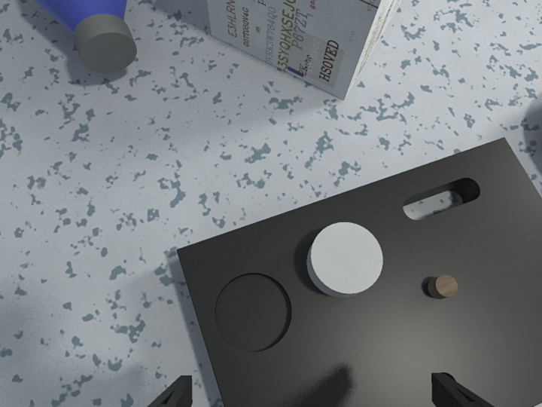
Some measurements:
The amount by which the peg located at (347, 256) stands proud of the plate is 15mm.
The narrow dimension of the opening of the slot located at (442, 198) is 13mm.
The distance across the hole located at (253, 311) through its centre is 36mm.
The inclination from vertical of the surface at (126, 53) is 0 degrees.
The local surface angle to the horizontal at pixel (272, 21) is 90 degrees.
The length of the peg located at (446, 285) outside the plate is 9mm.
